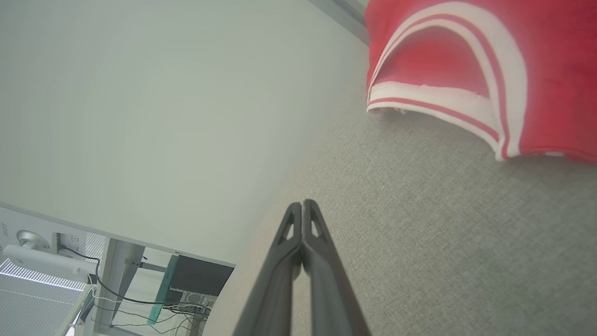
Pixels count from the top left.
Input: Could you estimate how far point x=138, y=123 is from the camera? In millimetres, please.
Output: around 636 millimetres
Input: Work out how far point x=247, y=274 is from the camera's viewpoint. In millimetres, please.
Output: around 479 millimetres
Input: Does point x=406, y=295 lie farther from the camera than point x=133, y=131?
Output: no
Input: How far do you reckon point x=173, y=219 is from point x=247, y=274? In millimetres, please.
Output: around 442 millimetres
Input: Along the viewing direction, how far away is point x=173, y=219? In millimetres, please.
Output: around 787 millimetres
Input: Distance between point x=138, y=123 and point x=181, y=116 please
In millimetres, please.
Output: around 115 millimetres
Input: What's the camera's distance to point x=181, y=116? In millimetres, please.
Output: around 645 millimetres
